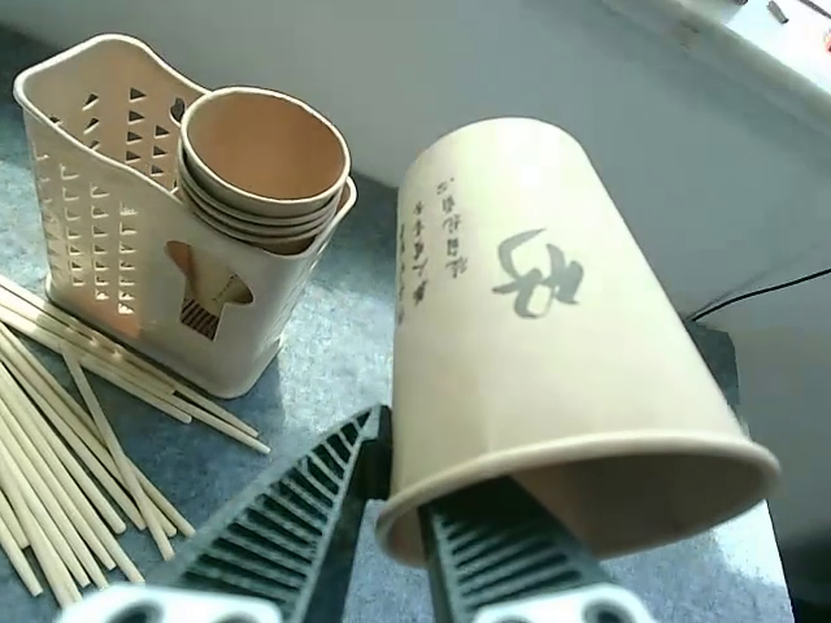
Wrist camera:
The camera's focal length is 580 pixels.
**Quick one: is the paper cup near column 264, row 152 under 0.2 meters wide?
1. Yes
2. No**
1

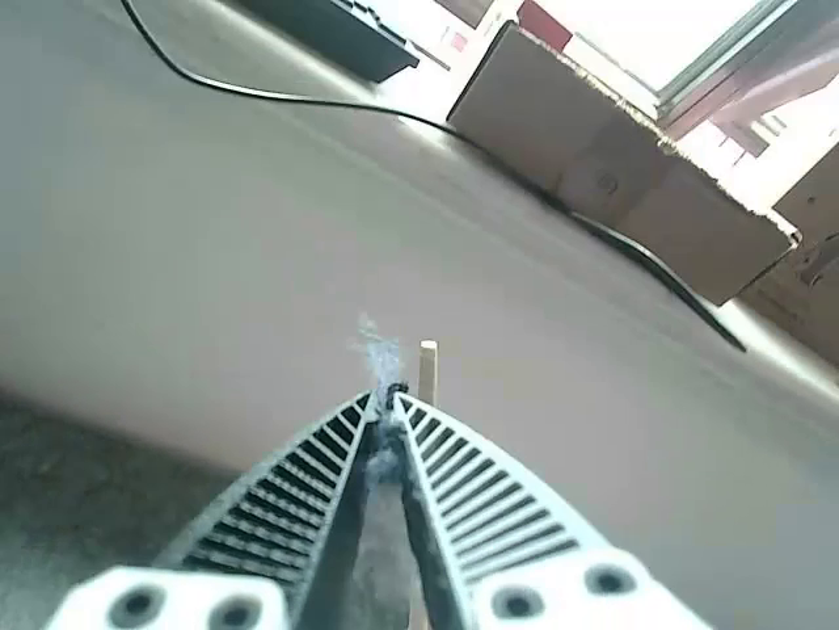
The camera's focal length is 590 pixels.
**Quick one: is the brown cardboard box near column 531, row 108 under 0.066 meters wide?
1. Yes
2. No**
1

